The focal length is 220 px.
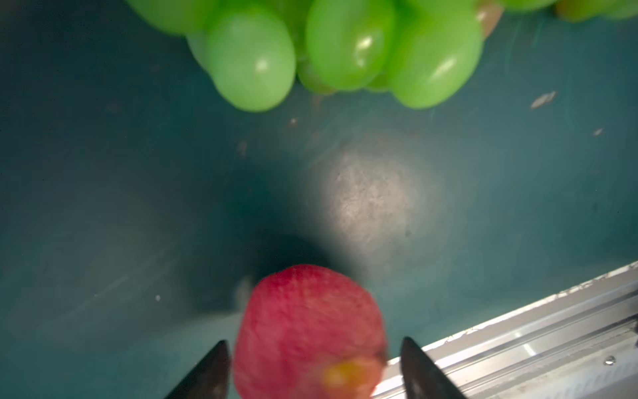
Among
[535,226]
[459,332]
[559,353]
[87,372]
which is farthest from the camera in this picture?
[559,353]

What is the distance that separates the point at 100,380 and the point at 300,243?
12.1 cm

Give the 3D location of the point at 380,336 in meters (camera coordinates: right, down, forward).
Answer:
(0.025, 0.046, 0.088)

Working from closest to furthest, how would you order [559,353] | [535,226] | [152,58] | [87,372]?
[152,58]
[87,372]
[535,226]
[559,353]

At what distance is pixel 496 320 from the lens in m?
0.16

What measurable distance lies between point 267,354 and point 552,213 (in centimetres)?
16.9

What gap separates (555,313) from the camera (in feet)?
0.55

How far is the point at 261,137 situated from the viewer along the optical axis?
8.6 centimetres

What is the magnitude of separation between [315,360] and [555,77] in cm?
15.0

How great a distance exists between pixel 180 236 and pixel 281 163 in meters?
0.05

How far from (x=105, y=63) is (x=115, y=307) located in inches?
3.60

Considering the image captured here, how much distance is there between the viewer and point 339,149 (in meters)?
0.09

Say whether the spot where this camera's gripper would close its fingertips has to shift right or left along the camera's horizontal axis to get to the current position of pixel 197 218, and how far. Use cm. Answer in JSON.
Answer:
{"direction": "left", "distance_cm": 4.8}

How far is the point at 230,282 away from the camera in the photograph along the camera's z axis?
0.11 m

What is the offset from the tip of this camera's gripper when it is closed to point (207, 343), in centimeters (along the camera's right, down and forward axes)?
(-5.6, 1.3, 2.2)

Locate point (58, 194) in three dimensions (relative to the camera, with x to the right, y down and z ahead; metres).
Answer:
(-0.092, -0.006, 0.080)

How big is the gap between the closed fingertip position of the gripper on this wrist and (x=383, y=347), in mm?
28

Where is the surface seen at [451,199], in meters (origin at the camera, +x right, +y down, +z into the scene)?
(0.068, -0.006, 0.112)

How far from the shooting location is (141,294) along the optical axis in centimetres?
9.9

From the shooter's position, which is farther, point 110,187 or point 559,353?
point 559,353

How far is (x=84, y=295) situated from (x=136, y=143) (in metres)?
0.07

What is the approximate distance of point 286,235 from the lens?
0.10m

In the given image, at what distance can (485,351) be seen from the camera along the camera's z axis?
165 mm

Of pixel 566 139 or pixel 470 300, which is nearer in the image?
pixel 566 139

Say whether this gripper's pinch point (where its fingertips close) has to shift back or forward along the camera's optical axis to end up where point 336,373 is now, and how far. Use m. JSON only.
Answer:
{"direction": "back", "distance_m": 0.017}

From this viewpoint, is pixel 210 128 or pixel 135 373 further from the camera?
pixel 135 373

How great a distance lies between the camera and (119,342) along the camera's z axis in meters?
0.11
